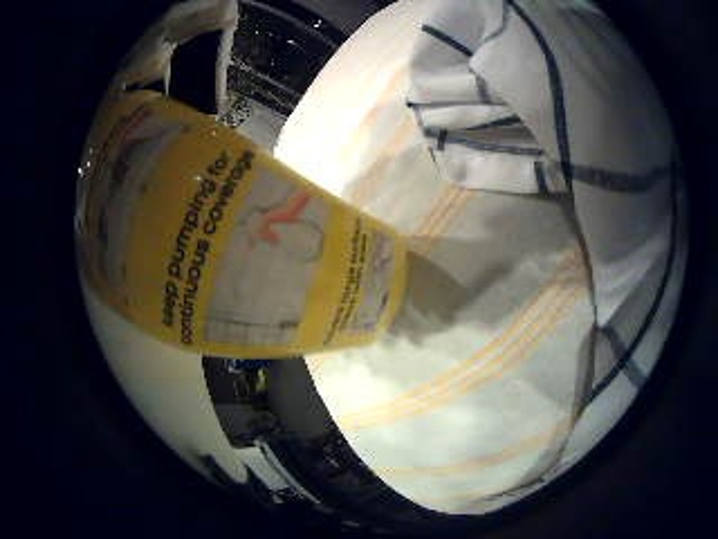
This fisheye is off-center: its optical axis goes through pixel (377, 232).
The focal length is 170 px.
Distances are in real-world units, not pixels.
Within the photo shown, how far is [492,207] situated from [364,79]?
0.910 feet

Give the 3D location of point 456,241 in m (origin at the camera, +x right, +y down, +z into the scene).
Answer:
(0.035, 0.009, 0.077)

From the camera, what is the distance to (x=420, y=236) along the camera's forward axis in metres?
0.091

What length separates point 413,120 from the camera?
0.384ft

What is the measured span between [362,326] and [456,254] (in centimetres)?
5.6

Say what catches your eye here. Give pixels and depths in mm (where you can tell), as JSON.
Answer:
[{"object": "spray bottle", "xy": [225, 252]}, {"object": "cloth", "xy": [494, 293], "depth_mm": 60}]

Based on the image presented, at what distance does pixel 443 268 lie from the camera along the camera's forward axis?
0.078m

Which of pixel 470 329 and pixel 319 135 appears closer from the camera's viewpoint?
pixel 470 329

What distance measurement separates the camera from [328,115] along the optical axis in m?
0.265

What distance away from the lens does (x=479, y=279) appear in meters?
0.066

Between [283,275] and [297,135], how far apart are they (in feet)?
1.612

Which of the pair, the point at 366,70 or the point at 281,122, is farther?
the point at 281,122

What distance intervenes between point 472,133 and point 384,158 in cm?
7.2

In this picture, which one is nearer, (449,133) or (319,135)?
(449,133)

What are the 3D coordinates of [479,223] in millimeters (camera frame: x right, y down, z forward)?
(44, 0, 72)

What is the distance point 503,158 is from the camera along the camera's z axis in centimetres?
6.4

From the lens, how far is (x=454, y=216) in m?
0.081

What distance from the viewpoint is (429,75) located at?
0.217 ft
